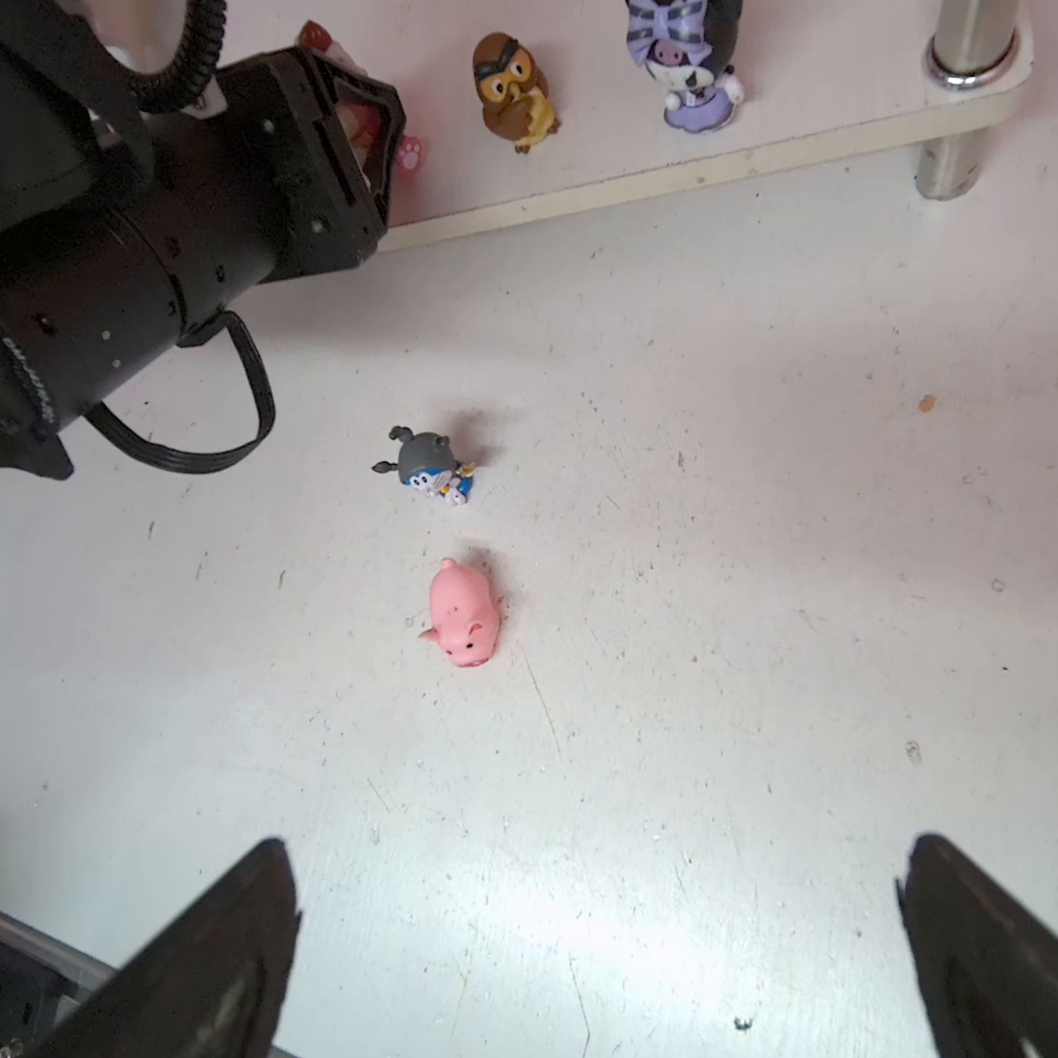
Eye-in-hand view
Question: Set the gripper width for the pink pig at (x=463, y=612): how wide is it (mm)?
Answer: 35 mm

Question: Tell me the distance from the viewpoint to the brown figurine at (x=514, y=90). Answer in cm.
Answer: 28.0 cm

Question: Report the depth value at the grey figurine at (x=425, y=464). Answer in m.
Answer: 0.327 m

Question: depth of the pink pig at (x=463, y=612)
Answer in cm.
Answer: 31.8 cm

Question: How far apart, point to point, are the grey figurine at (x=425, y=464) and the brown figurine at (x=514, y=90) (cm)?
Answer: 16.3 cm

